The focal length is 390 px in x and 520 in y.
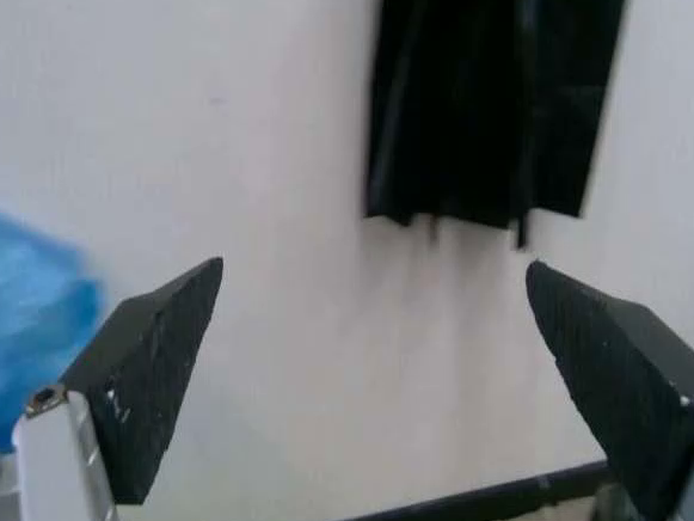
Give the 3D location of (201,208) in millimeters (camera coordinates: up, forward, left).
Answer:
(41, 410, 156)

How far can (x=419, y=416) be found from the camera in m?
0.559

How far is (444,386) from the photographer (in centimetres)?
55.9

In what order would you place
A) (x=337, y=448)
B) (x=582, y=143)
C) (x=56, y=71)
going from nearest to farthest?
(x=56, y=71)
(x=582, y=143)
(x=337, y=448)

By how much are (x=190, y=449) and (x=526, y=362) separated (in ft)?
1.607

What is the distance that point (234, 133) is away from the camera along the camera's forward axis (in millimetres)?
401

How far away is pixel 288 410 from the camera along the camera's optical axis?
1.631 feet

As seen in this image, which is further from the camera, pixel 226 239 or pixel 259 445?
pixel 259 445

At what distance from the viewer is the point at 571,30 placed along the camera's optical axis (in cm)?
42.1

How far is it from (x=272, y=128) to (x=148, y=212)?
0.145 meters

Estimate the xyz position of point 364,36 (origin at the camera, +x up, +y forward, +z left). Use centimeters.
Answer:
(17.9, 41.4, -1.9)

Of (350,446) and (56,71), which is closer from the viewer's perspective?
(56,71)

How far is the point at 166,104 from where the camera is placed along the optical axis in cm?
37.7

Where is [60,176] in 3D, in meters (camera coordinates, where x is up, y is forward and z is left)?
(0.061, 0.367, 0.278)

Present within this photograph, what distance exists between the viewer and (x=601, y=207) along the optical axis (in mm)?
557

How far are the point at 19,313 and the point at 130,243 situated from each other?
0.345 ft

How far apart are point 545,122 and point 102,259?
50.9 centimetres

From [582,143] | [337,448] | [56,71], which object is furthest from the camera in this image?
[337,448]

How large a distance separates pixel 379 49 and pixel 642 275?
1.705 feet

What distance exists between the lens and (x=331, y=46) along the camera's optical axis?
40.6 cm

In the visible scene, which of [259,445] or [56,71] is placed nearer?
[56,71]

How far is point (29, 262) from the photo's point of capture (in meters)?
0.345

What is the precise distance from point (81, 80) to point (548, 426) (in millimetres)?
729
